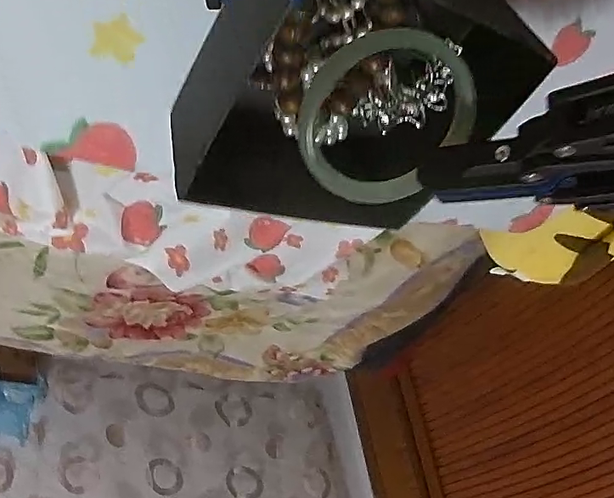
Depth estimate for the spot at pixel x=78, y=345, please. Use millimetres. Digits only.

1151

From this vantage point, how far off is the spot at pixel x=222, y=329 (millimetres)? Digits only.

1229

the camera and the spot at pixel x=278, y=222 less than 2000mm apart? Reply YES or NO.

YES

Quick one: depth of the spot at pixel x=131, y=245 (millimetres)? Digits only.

772

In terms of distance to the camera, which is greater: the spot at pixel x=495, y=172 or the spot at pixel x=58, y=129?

spot at pixel x=58, y=129

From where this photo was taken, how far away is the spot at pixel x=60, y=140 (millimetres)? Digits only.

247

